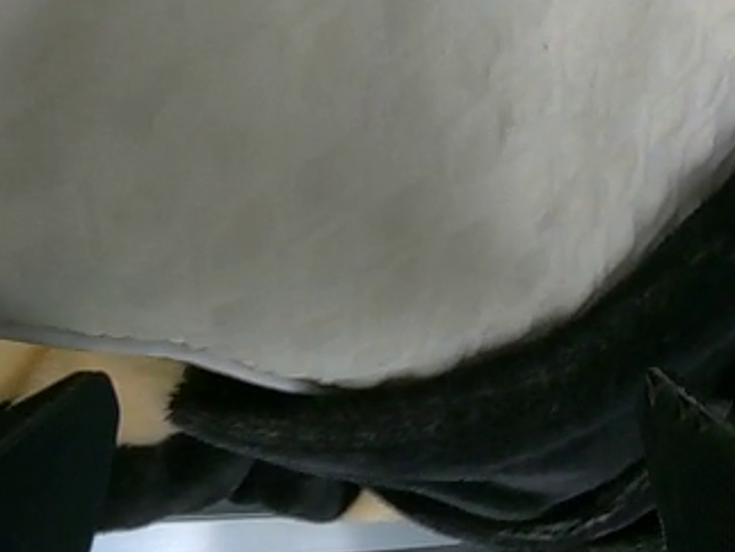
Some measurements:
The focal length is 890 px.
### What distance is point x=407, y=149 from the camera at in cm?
Point x=407, y=149 sits about 13.5 centimeters away.

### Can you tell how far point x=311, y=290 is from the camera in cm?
Point x=311, y=290 sits about 13.9 centimeters away.

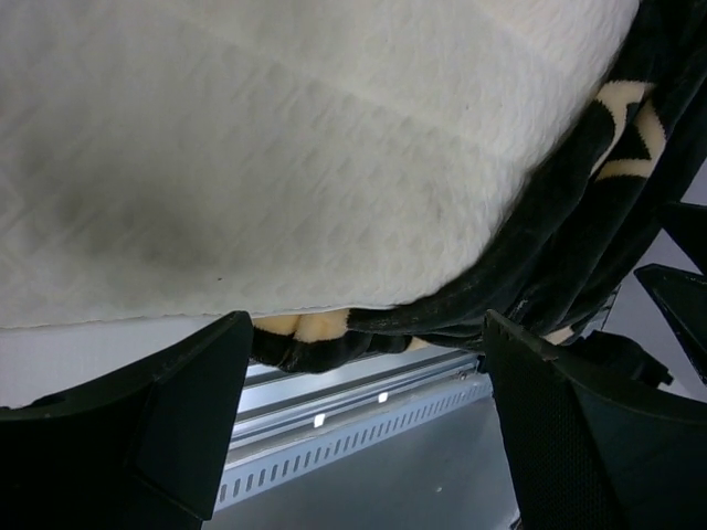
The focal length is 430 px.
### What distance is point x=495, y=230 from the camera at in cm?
Point x=495, y=230 sits about 24.5 centimeters away.

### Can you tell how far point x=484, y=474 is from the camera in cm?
Point x=484, y=474 sits about 68.8 centimeters away.

